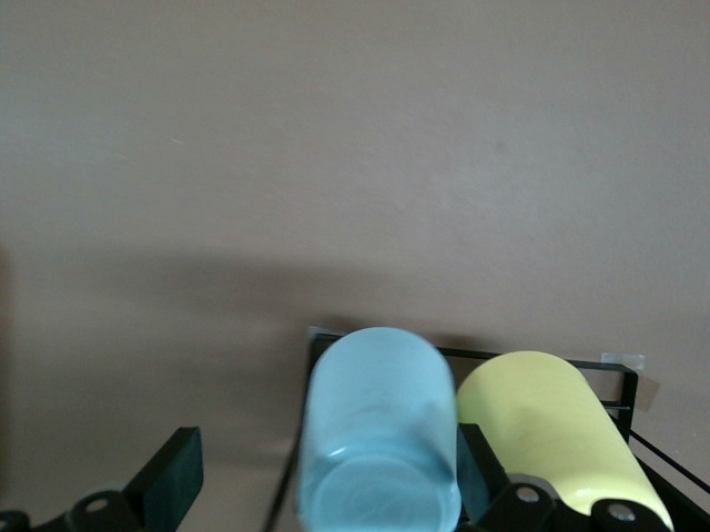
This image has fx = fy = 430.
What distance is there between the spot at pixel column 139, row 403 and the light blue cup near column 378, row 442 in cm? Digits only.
23.4
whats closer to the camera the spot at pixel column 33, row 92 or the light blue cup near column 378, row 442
light blue cup near column 378, row 442
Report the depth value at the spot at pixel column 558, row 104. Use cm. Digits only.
28.8
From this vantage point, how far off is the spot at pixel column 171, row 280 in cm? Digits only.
30.2
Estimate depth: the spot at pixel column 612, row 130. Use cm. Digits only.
29.0
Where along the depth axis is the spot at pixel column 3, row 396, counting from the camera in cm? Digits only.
31.2
